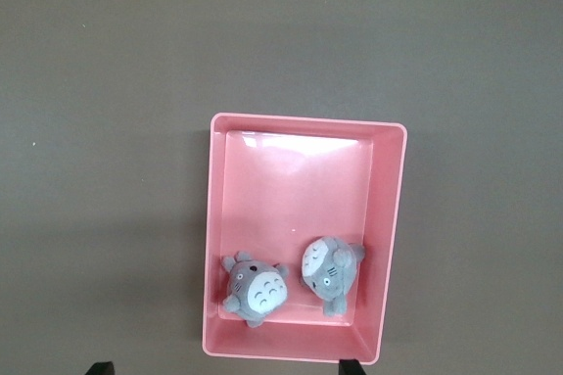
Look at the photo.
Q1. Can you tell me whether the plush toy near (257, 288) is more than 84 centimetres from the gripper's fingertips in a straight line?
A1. nope

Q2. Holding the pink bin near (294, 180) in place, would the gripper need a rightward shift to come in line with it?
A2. yep

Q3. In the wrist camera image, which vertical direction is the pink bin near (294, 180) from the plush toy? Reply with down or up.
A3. up

